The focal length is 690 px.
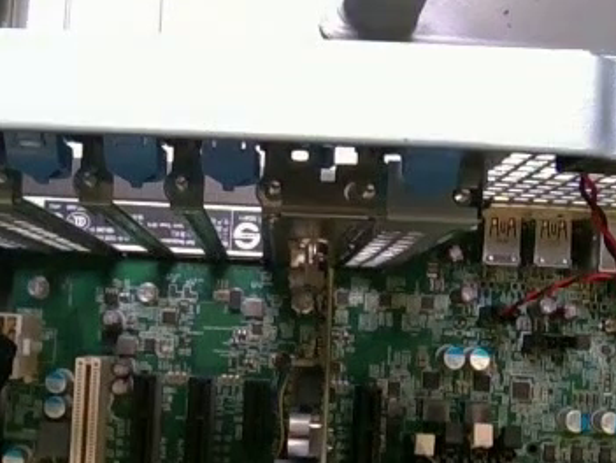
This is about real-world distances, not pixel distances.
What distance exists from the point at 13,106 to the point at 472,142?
74 millimetres

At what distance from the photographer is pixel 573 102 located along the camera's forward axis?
0.12m

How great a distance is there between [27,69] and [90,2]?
196 mm

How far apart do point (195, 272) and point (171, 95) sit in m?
0.15

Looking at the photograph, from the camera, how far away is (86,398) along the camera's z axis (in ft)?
0.78

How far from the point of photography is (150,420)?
0.786 feet

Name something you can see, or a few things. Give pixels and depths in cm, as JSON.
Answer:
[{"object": "motherboard", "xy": [213, 321], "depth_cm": 25.7}]

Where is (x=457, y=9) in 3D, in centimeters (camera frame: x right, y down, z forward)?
(5.9, -8.9, 29.6)

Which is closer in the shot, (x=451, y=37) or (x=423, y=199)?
(x=423, y=199)

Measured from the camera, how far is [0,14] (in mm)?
287

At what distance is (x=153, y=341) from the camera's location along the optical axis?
0.830 feet

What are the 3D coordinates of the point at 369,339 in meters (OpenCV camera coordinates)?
(0.023, 0.041, 0.260)

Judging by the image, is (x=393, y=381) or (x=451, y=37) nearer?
(x=393, y=381)

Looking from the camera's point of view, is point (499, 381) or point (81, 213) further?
point (499, 381)

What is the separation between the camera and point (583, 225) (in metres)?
0.26

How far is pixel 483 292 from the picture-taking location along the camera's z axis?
0.26 m

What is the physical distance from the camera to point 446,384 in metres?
0.26

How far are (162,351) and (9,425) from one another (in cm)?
6.5
